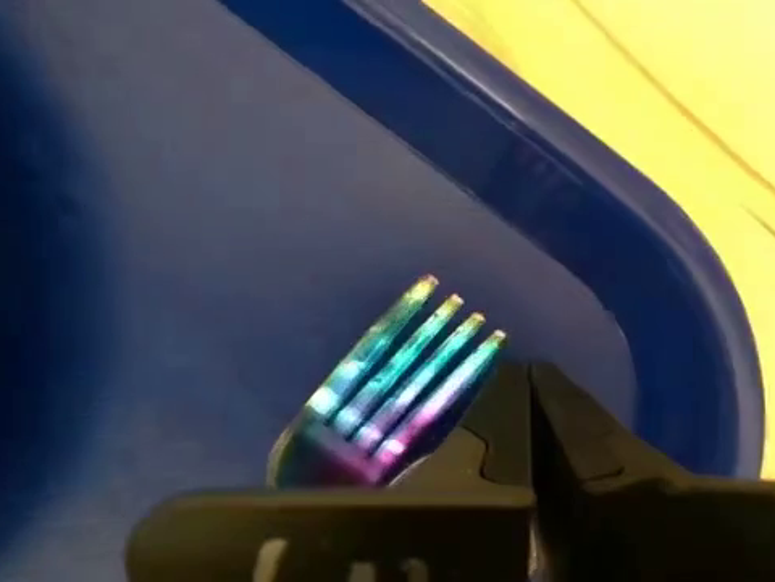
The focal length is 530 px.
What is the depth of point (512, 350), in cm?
12.5
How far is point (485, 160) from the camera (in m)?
0.118
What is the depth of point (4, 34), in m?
0.117
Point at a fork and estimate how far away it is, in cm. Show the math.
Position in the image: (389, 388)
Opposite edges: (338, 366), (420, 438)
Size in the image = √((420 − 338)² + (438 − 366)²) = 109 px
Actual size ≈ 2.5 cm
Distance from the camera = focal length × actual size ÷ size in the image = 530 × 2.5 ÷ 109 = 12.2 cm
